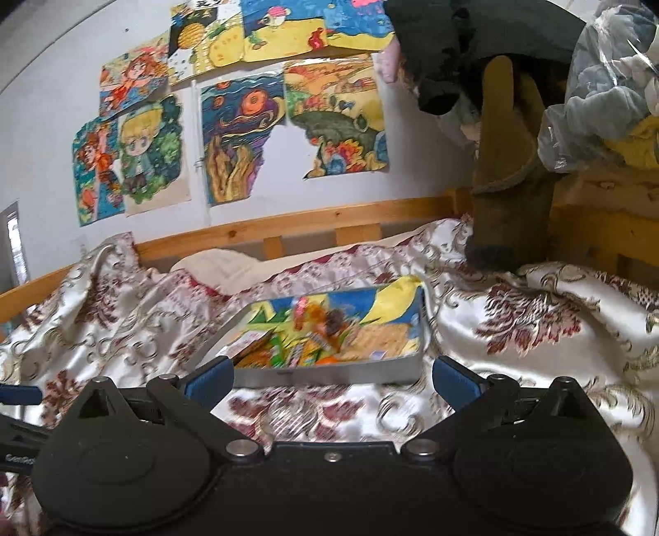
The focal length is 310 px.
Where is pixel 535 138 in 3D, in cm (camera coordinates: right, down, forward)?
(29.8, -21.6, 34.8)

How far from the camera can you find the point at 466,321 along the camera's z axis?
415 millimetres

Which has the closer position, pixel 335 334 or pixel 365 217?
pixel 335 334

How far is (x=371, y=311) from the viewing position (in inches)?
21.70

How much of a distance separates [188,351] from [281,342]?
0.576 feet

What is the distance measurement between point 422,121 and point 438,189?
0.206 m

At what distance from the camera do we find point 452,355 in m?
0.373

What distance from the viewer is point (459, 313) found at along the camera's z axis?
1.439ft

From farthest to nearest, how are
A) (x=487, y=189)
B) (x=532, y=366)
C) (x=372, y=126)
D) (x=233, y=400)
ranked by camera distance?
(x=372, y=126)
(x=487, y=189)
(x=233, y=400)
(x=532, y=366)

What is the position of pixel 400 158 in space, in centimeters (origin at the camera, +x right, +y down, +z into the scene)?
(18.6, -35.2, 80.1)

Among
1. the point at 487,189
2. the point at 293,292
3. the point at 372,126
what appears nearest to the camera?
the point at 487,189

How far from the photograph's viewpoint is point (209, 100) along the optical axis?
74.0cm

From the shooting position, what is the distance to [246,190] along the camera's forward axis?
821 mm

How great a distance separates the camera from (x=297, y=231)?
0.794 m

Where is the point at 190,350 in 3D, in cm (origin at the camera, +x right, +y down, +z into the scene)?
(-26.1, 11.9, 50.5)

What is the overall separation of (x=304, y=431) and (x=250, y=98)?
845mm

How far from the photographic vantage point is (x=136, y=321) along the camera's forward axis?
0.570 metres

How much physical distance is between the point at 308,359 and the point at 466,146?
0.542 metres

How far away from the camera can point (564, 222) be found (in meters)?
0.391

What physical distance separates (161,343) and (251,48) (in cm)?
83.1

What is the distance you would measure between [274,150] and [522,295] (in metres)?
0.713

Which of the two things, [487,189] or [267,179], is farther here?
[267,179]

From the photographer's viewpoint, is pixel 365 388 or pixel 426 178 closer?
pixel 365 388
